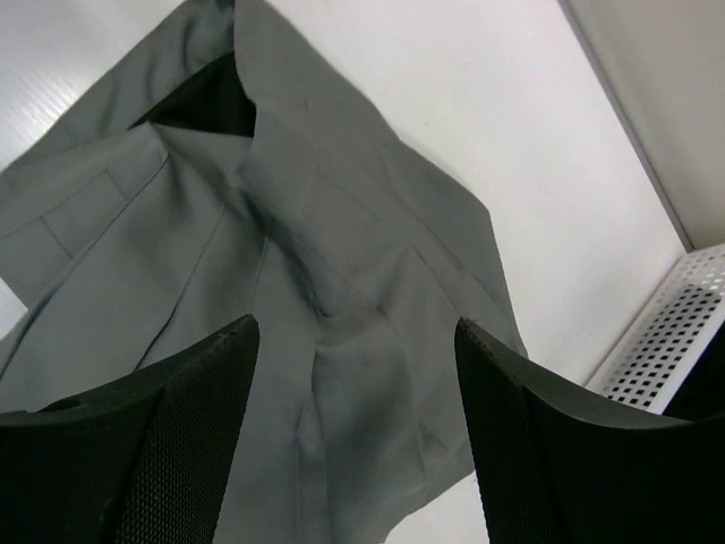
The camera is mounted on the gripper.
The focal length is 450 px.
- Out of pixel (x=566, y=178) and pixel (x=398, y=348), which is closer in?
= pixel (x=398, y=348)
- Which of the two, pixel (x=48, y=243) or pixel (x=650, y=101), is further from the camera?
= pixel (x=650, y=101)
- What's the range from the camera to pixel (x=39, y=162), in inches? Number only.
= 10.1
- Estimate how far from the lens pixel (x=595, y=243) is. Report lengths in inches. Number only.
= 18.2
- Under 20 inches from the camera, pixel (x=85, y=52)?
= yes
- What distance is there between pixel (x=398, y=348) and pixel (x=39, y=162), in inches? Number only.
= 9.5
